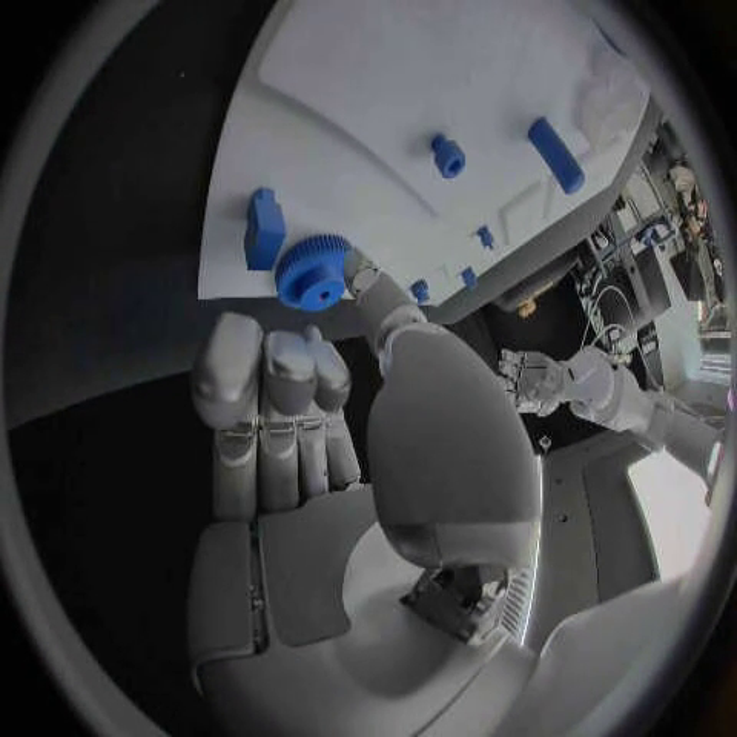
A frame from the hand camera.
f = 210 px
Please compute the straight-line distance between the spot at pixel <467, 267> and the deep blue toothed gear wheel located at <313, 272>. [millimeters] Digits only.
245
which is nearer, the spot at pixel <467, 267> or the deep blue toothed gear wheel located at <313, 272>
deep blue toothed gear wheel located at <313, 272>
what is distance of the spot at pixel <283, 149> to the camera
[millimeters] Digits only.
64
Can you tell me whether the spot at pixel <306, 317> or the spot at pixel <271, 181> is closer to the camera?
spot at pixel <271, 181>
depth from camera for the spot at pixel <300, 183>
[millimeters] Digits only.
82
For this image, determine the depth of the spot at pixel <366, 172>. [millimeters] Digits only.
90
